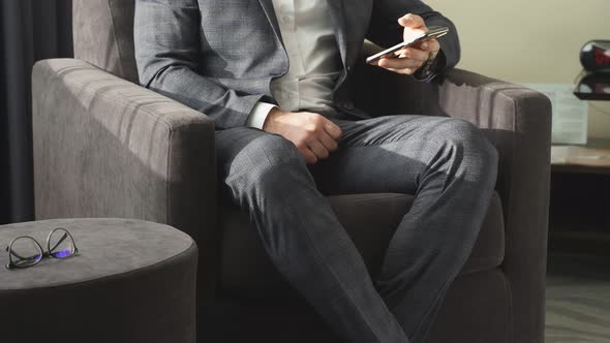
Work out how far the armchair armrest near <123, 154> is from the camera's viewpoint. Close to 246.0cm.
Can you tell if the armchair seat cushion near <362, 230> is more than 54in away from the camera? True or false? True.
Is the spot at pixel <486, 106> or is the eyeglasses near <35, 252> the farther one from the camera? The spot at pixel <486, 106> is deeper.
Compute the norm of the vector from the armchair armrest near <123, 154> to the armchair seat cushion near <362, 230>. I'd say 46.9cm.
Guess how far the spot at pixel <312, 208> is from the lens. It's 233.7cm away.
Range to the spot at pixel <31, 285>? Estimated at 199.8cm.
